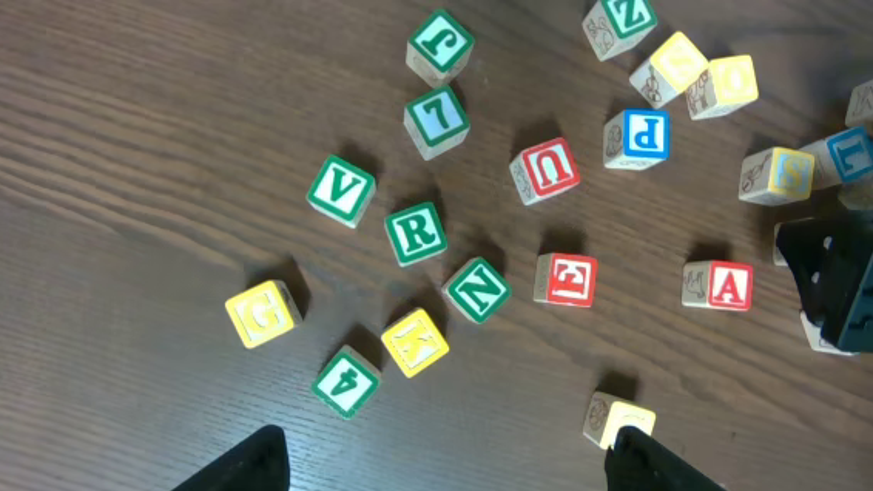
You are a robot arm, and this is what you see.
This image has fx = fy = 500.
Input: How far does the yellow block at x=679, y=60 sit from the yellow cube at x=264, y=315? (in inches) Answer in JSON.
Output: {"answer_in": 12}
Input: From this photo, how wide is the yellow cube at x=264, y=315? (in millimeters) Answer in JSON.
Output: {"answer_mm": 35}
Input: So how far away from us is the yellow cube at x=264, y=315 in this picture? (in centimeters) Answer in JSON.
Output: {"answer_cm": 28}
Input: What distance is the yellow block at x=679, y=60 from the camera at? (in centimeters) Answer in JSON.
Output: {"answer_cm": 32}
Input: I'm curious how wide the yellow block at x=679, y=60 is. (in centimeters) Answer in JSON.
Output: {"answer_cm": 3}
